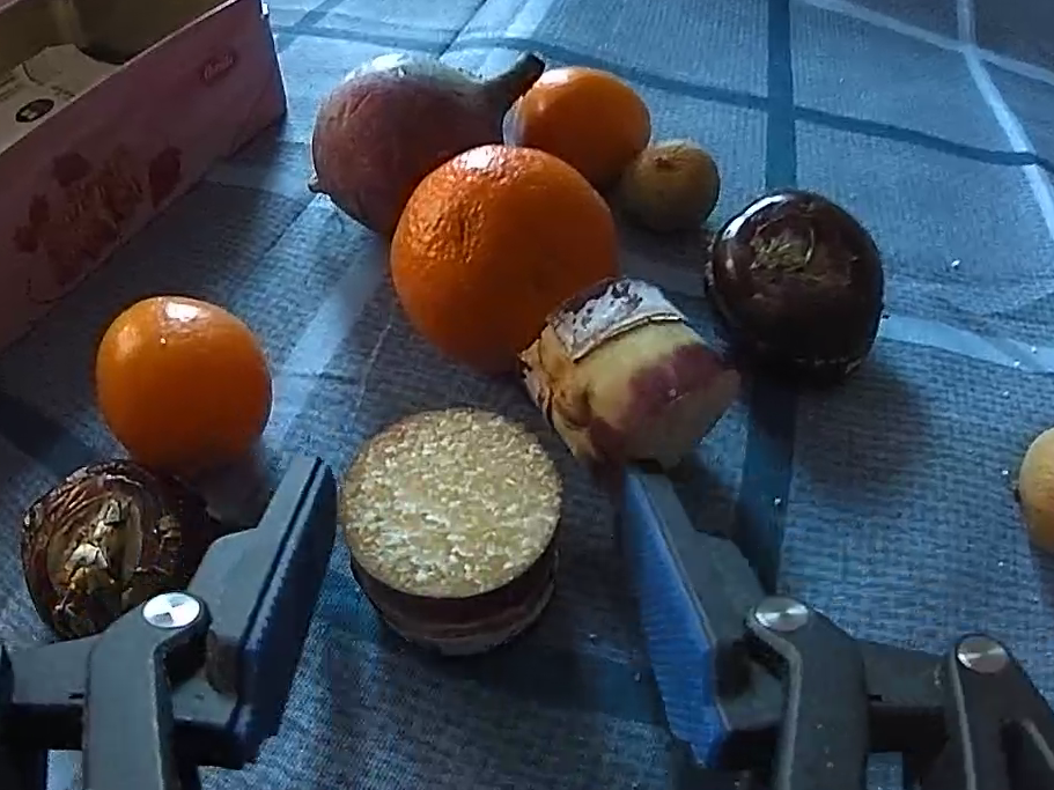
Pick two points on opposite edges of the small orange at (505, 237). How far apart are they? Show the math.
Real span ~ 4.6 cm
Opposite edges: (411, 324), (577, 173)
Span in the image = sqrt((577 - 411)**2 + (324 - 173)**2) = 224 px
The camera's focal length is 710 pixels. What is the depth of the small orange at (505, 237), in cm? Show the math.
Depth = focal length * real span / span in the image = 710 * 4.6 / 224 = 14.6 cm
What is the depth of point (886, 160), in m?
0.212
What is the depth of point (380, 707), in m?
0.104
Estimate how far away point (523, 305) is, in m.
0.136
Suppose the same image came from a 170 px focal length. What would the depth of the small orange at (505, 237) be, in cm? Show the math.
Depth = focal length * real span / span in the image = 170 * 4.6 / 224 = 3.5 cm
